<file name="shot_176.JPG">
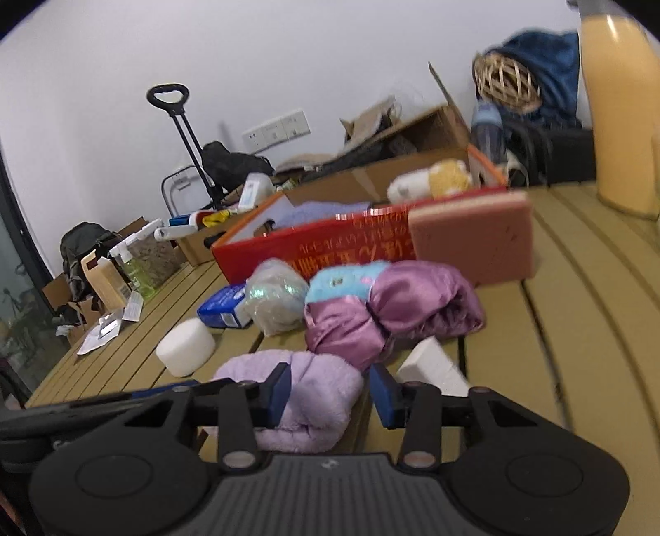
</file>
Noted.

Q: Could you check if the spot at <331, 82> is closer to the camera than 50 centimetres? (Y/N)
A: N
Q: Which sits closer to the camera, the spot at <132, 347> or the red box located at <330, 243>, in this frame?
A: The red box located at <330, 243>
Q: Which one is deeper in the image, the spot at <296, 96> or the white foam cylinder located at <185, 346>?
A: The spot at <296, 96>
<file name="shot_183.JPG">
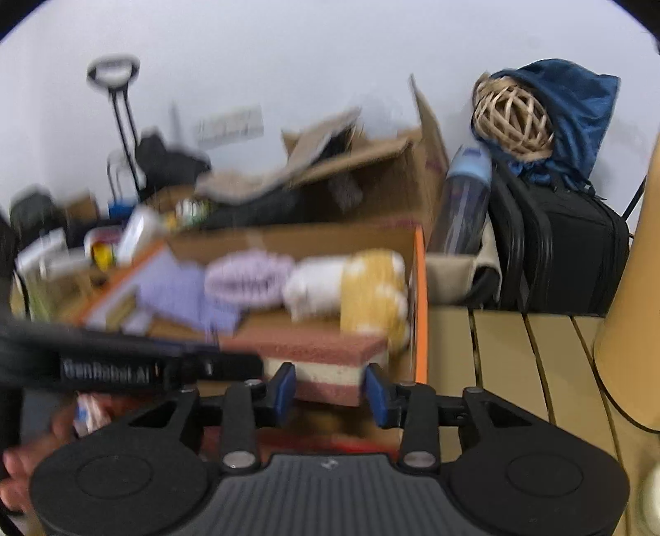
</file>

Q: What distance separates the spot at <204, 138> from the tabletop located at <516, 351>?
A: Roughly 98.9 centimetres
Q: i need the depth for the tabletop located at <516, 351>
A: Roughly 23.2 centimetres
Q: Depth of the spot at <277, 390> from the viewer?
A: Roughly 10.1 centimetres
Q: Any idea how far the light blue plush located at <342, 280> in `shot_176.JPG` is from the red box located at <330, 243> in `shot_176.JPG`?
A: Roughly 6.2 centimetres
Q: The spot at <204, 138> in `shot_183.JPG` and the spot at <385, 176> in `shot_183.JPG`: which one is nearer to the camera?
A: The spot at <385, 176> in `shot_183.JPG`
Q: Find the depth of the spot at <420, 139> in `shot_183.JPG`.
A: Roughly 39.6 centimetres
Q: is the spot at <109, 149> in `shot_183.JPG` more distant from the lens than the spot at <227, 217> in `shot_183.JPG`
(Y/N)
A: Y
